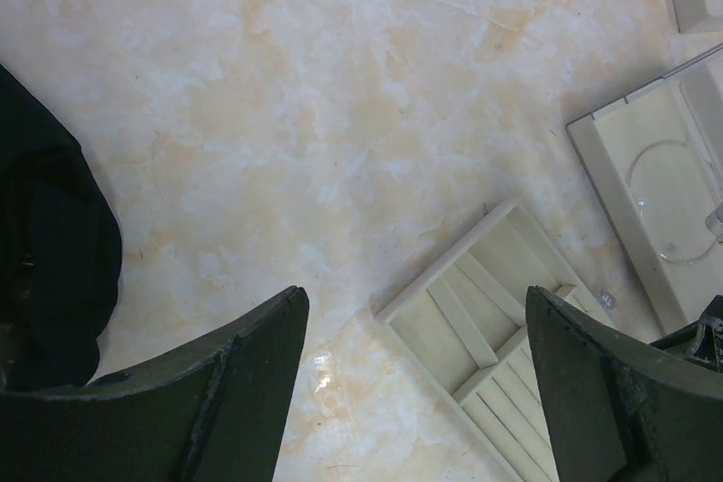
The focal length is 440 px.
1. After going 10 centimeters forward, am I still short of the black cloth seen at <51, 235>? Yes or no?
No.
2. From the jaws, how far left or right is the black cloth seen at <51, 235>?
Left by 19.2 centimeters.
